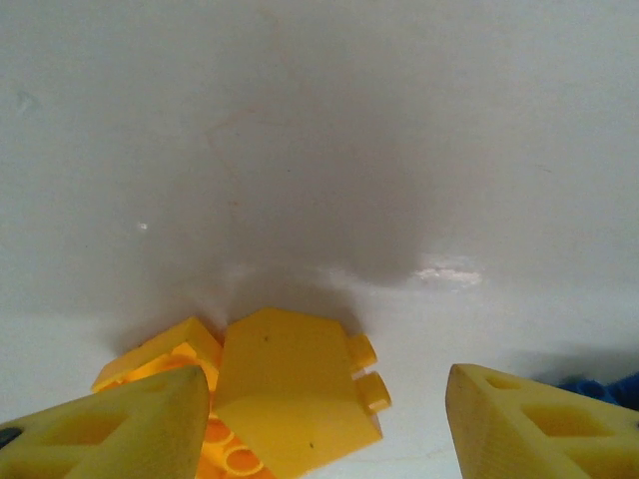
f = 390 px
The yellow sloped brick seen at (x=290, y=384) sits 8.8 centimetres from the camera.
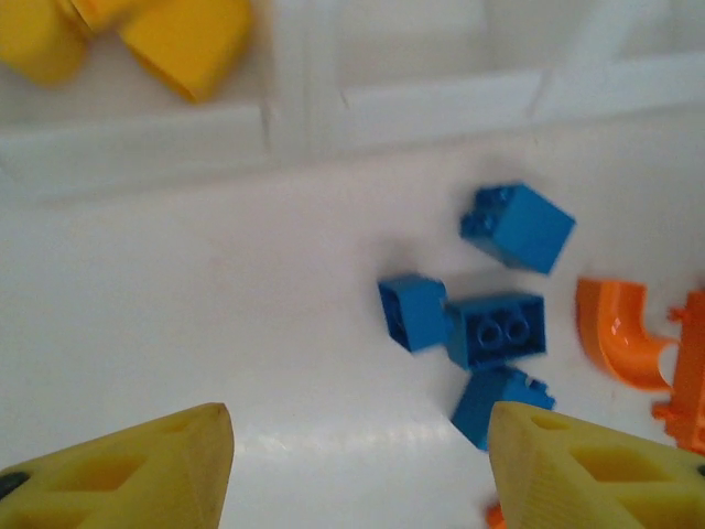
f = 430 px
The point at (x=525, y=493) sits 7.5 centimetres from the camera.
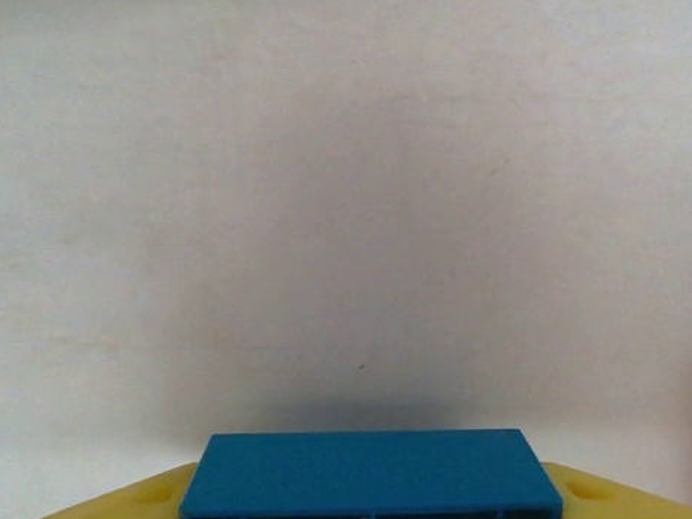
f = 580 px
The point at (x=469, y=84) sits 10.1 centimetres from the camera.
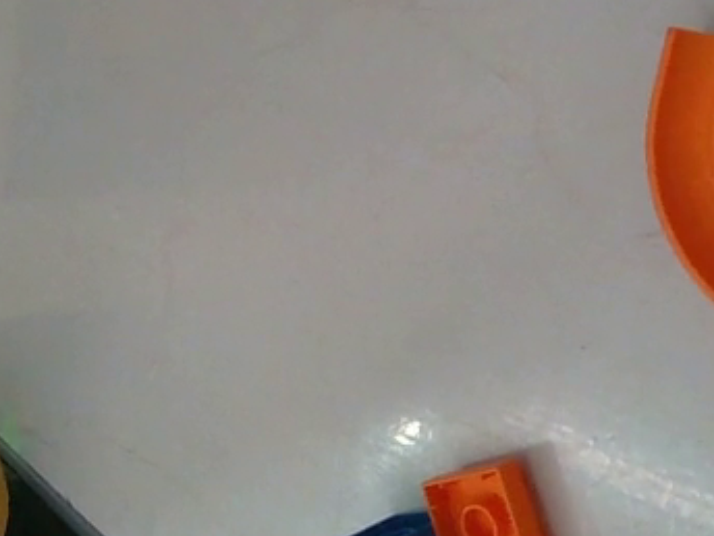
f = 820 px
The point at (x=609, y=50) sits 21.0 centimetres from the camera.
